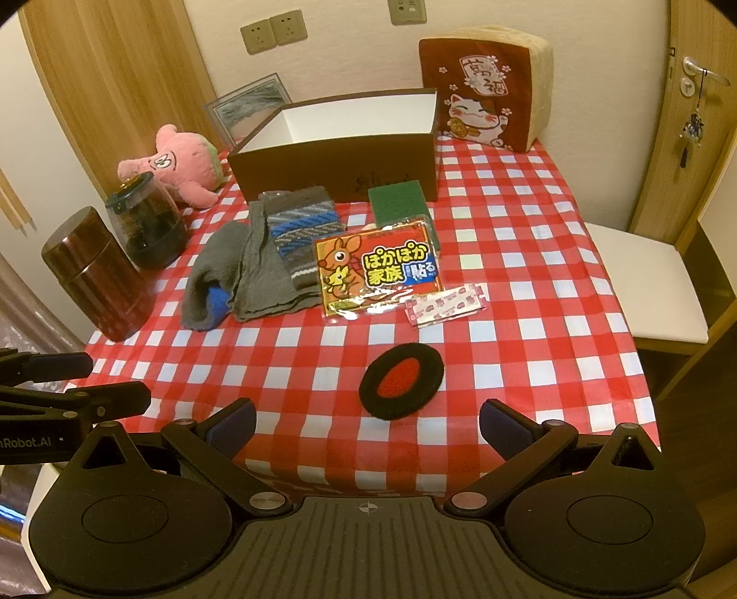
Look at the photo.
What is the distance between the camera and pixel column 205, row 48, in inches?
25.3

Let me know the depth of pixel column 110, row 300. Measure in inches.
15.5

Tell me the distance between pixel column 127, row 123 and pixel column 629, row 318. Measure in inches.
47.9

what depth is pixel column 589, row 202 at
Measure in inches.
35.3

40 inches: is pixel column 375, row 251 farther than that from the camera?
No

